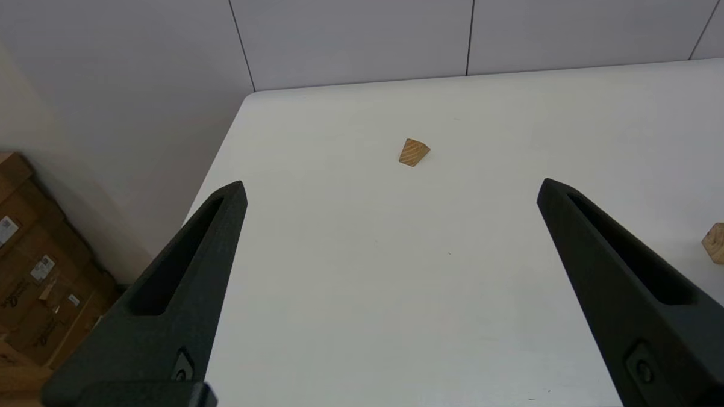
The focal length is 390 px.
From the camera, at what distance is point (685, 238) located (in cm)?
40.0

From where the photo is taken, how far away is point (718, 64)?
677 millimetres

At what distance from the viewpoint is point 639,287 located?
0.076 m

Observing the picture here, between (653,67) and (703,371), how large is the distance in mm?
830

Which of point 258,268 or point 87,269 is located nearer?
point 258,268

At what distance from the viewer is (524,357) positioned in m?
0.321

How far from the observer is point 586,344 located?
1.068 ft

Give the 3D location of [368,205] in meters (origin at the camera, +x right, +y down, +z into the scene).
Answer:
(0.009, 0.002, 0.474)

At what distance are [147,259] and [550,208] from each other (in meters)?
1.227

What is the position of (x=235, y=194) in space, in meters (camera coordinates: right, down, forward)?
(-0.035, -0.003, 0.108)

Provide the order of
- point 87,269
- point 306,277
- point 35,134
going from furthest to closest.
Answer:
point 87,269 → point 35,134 → point 306,277

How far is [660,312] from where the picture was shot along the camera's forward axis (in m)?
0.070

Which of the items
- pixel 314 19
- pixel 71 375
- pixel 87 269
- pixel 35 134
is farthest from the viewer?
pixel 87 269

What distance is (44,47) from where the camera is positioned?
2.246ft

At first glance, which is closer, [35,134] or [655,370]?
[655,370]

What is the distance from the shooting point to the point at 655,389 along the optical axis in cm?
7.1

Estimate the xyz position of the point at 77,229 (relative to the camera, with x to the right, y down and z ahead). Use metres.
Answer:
(-0.788, 0.073, 1.081)

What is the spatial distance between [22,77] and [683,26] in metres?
1.239

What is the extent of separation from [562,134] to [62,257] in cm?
120.9

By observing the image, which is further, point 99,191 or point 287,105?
point 99,191

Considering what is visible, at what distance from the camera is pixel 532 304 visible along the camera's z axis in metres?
0.357

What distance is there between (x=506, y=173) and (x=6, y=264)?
108.0 cm

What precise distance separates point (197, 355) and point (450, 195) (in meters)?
0.426
